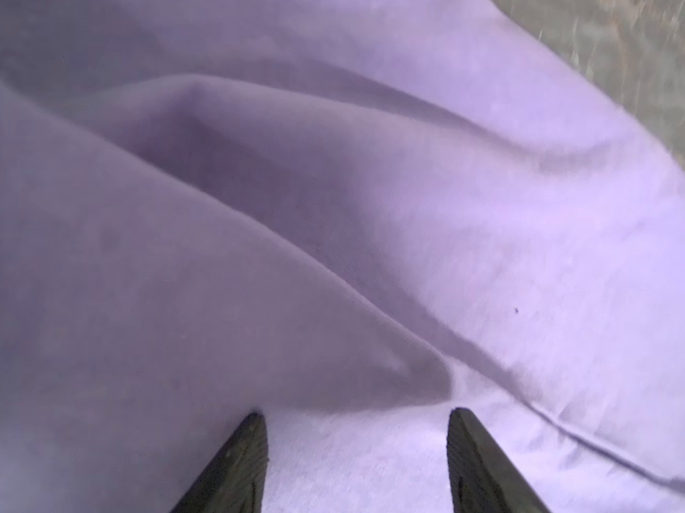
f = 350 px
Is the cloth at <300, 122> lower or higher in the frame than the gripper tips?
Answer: Higher.
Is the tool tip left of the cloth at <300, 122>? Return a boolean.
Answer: False
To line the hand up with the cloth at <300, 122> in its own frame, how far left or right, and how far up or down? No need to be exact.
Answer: Left by 0.01 meters and up by 0.07 meters.
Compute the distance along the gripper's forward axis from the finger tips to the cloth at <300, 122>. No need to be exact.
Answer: 0.04 meters.
